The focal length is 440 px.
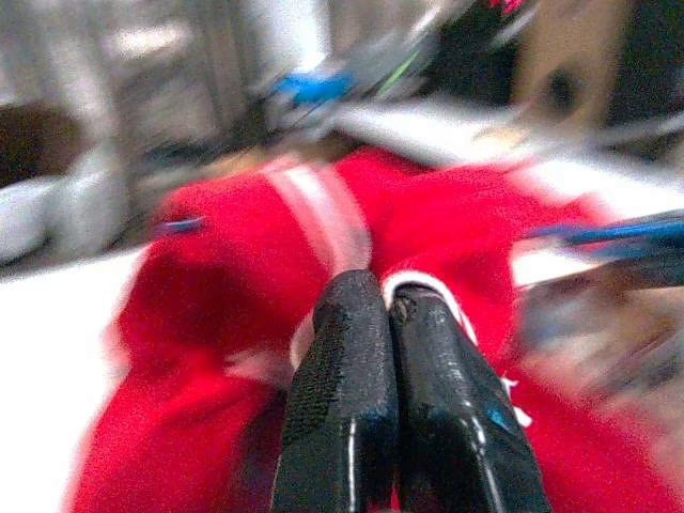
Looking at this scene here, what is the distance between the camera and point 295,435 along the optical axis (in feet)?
0.19

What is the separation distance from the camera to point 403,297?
8.1 cm

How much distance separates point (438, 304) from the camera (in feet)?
0.25

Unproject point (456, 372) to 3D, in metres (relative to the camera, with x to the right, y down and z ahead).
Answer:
(0.016, 0.016, 0.062)

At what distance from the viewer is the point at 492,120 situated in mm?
897

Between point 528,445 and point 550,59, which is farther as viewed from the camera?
point 550,59

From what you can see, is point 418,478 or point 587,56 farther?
point 587,56

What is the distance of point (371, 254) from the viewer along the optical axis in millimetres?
123

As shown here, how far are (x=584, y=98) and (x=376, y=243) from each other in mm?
947

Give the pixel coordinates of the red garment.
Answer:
(215,320)

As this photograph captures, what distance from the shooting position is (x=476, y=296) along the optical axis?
10.4cm

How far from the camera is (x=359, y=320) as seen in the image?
0.230 ft

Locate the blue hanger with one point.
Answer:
[609,230]

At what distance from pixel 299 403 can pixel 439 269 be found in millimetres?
53

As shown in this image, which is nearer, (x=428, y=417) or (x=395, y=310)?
(x=428, y=417)

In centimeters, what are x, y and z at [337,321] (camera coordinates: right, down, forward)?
(-0.1, 1.0, 7.0)

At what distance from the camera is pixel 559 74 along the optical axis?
89.9cm

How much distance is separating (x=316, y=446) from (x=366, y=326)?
20 millimetres
